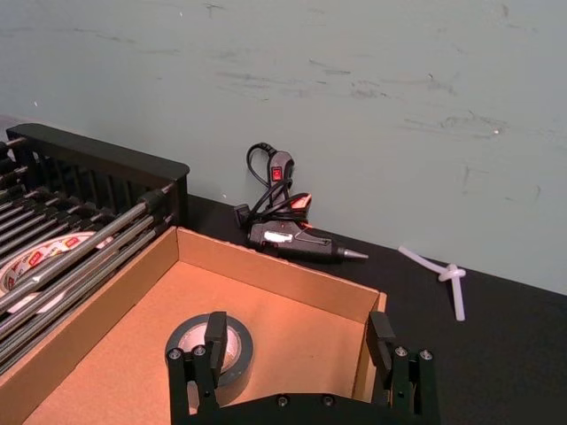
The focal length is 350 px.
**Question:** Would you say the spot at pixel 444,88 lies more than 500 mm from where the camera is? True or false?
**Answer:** false

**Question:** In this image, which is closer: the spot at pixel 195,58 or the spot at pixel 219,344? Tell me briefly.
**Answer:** That would be the spot at pixel 219,344.

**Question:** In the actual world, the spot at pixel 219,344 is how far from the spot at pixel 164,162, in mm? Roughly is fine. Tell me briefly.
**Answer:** They're about 224 mm apart.

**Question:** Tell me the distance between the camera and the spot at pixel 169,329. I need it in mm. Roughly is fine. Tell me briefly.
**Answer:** About 279 mm from the camera.

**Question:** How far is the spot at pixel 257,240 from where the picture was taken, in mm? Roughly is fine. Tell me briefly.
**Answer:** That's 360 mm.

